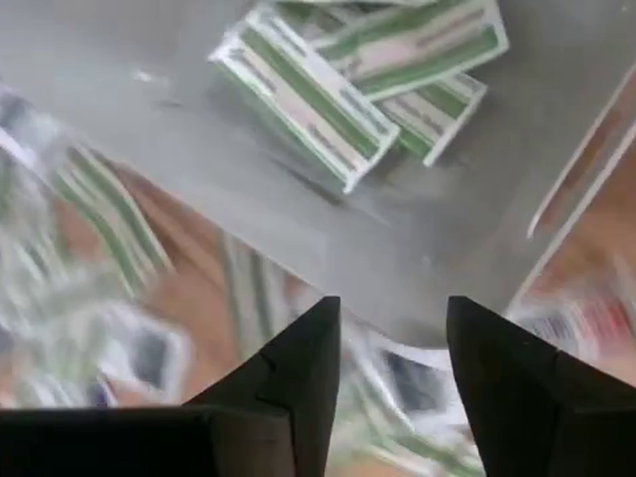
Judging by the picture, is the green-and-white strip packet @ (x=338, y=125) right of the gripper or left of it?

Left.

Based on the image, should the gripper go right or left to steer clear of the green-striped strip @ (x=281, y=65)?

Right.

